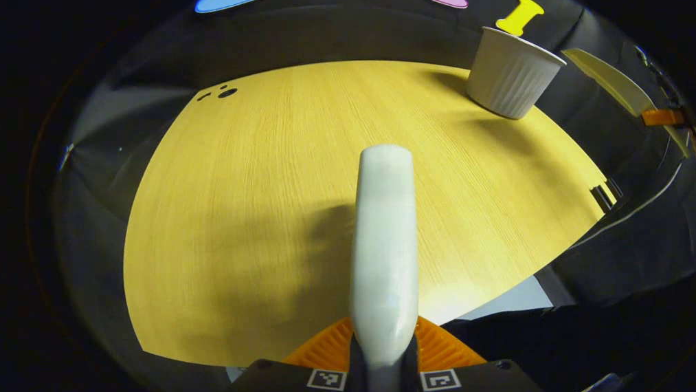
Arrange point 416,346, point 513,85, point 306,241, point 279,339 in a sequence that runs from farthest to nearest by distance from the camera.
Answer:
point 513,85
point 306,241
point 279,339
point 416,346

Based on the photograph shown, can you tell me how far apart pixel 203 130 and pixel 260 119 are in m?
0.135

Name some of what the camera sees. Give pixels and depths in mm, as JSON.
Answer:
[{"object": "bin", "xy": [513, 73], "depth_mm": 281}]

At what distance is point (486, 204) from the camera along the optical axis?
0.247 metres

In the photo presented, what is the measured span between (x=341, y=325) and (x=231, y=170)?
273mm

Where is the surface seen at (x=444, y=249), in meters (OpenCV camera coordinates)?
(0.103, 0.064, 0.213)

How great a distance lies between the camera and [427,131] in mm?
335

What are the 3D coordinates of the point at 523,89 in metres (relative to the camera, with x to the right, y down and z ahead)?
(0.352, -0.275, 0.302)

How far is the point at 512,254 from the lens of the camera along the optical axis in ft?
0.667

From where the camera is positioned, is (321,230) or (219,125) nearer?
(321,230)

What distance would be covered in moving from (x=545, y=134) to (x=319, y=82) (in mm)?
591

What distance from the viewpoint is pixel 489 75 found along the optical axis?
1.097 ft

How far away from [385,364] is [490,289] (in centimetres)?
17.2

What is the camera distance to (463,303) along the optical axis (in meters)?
0.175

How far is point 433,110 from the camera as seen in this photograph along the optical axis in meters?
0.380

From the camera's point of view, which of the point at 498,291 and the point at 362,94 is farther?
the point at 362,94

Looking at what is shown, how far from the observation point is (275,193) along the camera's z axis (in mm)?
259

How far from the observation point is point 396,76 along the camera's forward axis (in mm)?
484
